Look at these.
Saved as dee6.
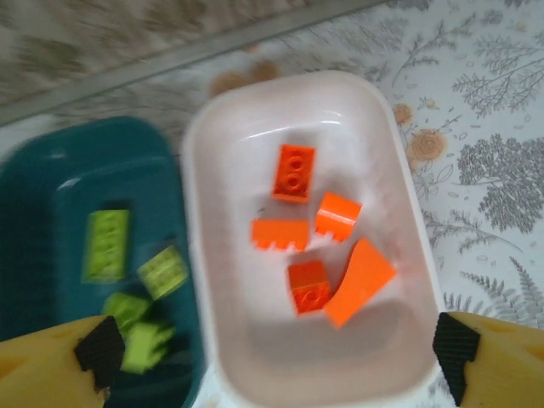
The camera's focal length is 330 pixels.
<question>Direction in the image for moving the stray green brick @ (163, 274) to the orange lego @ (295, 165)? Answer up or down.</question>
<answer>up</answer>
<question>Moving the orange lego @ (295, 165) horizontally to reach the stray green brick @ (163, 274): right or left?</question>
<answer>left</answer>
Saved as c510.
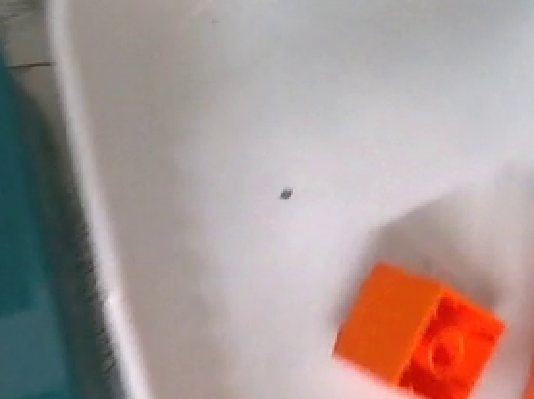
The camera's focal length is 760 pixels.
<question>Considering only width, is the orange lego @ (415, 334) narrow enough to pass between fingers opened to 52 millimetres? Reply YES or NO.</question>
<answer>YES</answer>
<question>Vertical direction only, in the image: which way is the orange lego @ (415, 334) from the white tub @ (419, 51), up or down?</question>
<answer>down</answer>
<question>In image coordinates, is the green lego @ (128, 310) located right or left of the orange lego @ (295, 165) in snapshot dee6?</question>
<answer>left</answer>
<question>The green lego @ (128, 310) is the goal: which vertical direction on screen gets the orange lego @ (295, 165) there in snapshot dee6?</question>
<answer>down</answer>
